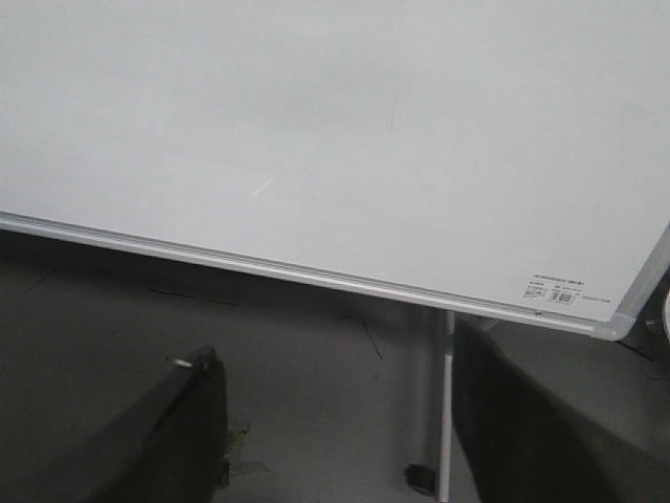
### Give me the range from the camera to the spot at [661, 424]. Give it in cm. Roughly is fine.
117 cm

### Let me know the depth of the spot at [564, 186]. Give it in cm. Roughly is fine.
41 cm

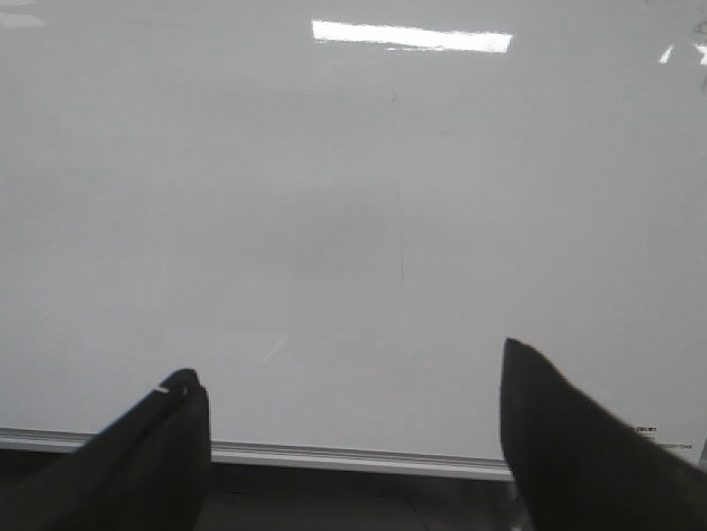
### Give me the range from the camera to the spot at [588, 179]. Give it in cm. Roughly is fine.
36 cm

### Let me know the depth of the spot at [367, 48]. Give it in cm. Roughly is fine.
34 cm

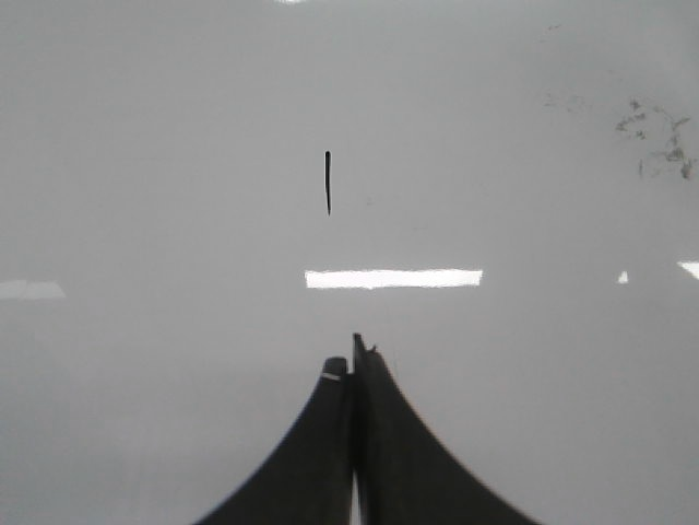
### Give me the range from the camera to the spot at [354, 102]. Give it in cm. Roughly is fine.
38 cm

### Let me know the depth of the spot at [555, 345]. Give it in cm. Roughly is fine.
36 cm

